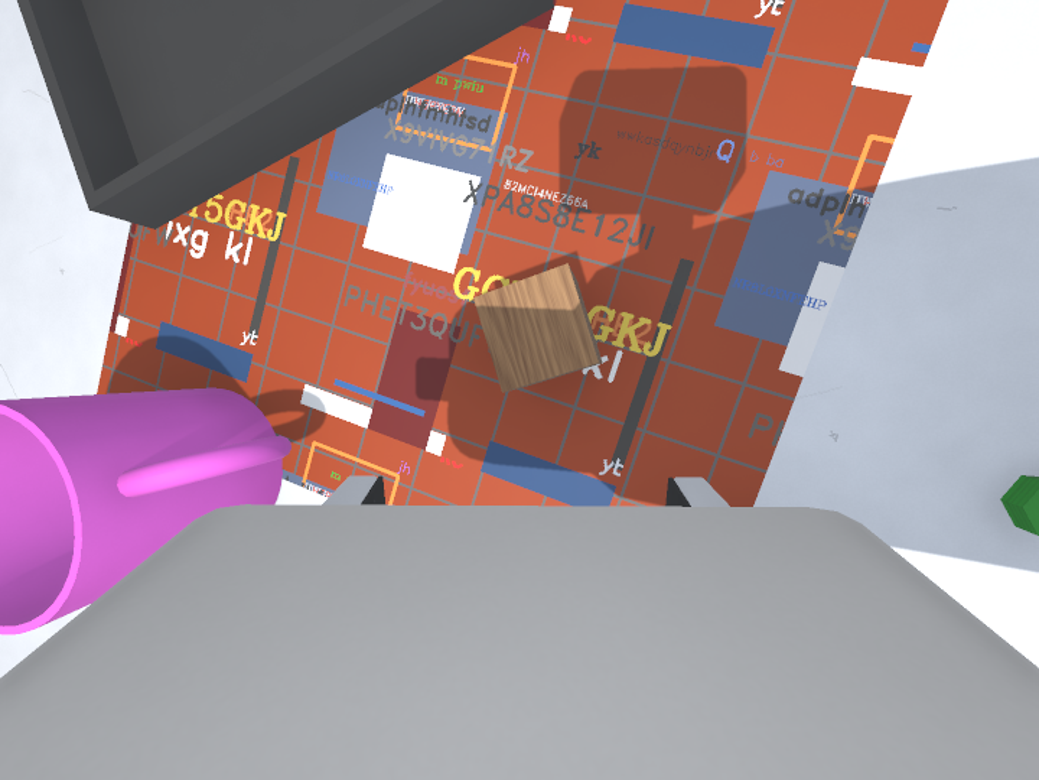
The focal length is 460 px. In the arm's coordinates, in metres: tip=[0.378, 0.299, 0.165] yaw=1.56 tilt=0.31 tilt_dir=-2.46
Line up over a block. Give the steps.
Block: at (537, 328)
Where the gripper would land: (562, 441)
Gap right in the image ≈ -0.006 m
Gap up in the image ≈ 0.048 m
Image right, in the arm's axes = (cos(yaw), sin(yaw)) = (cos(1.56), sin(1.56)) = (0.011, 1.000)
Image up, in the arm's axes = (-sin(yaw), cos(yaw)) = (-1.000, 0.011)
Move = gap right × image right + gap up × image up = -0.006 × (0.011, 1.000) + 0.048 × (-1.000, 0.011) = (-0.048, -0.005) m
Goal = tip + move = (0.378, 0.299) + (-0.048, -0.005) = (0.330, 0.294) m
Length of the move = √((-0.048)² + (-0.005)²) = 0.048 m
Lined up before the move (within 0.02 m)? 0.048 ≥ 0.02, so no
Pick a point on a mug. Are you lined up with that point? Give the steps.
Mug: at (111, 488)
Where the gripper would land: (562, 441)
Gap right in the image ≈ -0.145 m
Gap up in the image ≈ -0.009 m
Image right, in the arm's axes = (cos(yaw), sin(yaw)) = (cos(1.56), sin(1.56)) = (0.011, 1.000)
Image up, in the arm's axes = (-sin(yaw), cos(yaw)) = (-1.000, 0.011)
Move = gap right × image right + gap up × image up = -0.145 × (0.011, 1.000) + (-0.009) × (-1.000, 0.011) = (0.007, -0.145) m
Goal = tip + move = (0.378, 0.299) + (0.007, -0.145) = (0.385, 0.154) m
Length of the move = √(0.007² + (-0.145)²) = 0.145 m
Lined up (within 0.02 m)? 0.145 ≥ 0.02, so no
